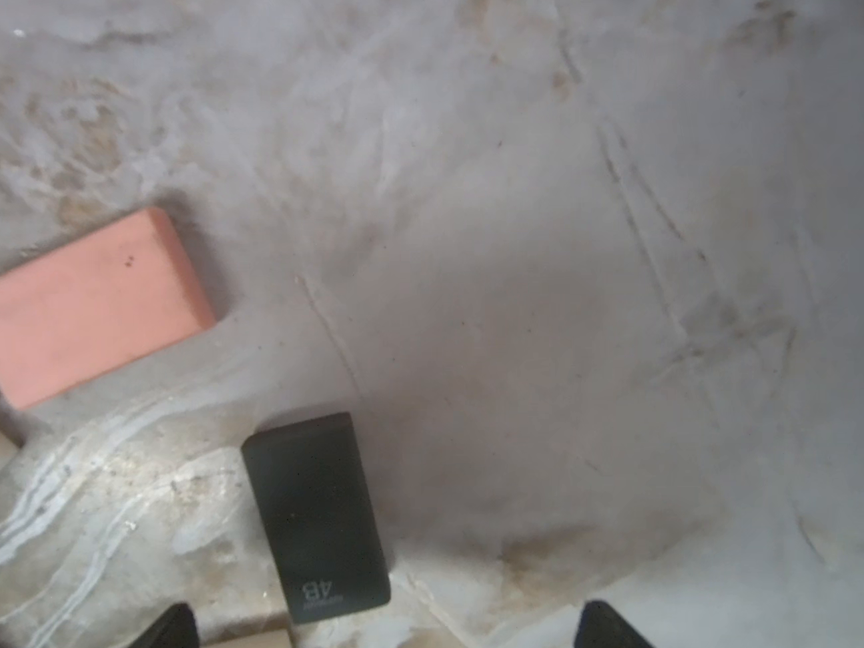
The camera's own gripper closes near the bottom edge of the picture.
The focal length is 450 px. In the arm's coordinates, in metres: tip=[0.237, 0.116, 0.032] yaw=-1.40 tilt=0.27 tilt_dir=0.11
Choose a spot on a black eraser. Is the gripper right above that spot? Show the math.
Black eraser: at (319, 516)
Where the gripper would land: (391, 589)
Error right in the image ~ -0.017 m
Error up in the image ~ 0.018 m
Image right, in the arm's axes = (cos(yaw), sin(yaw)) = (cos(-1.40), sin(-1.40)) = (0.170, -0.985)
Image up, in the arm's axes = (-sin(yaw), cos(yaw)) = (0.985, 0.170)
Move = error right * image right + error up * image up = -0.017 * (0.170, -0.985) + 0.018 * (0.985, 0.170) = (0.015, 0.020) m
New position = tip + move = (0.237, 0.116) + (0.015, 0.020) = (0.252, 0.136) m
Distance to move = sqrt(0.015**2 + 0.020**2) = 0.025 m
Lined up (within 0.02 m)? 0.025 >= 0.02, so no
